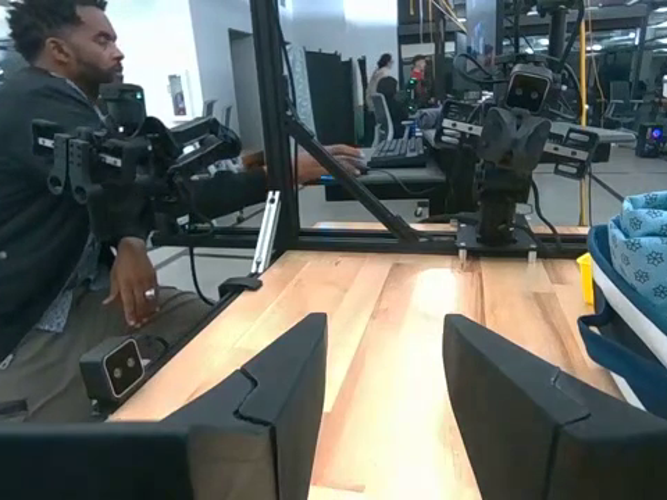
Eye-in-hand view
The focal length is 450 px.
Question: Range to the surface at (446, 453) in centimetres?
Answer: 34.2

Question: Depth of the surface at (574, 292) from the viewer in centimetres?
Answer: 58.2

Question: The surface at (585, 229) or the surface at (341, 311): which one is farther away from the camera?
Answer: surface at (585, 229)

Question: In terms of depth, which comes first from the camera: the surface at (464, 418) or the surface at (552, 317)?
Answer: surface at (464, 418)

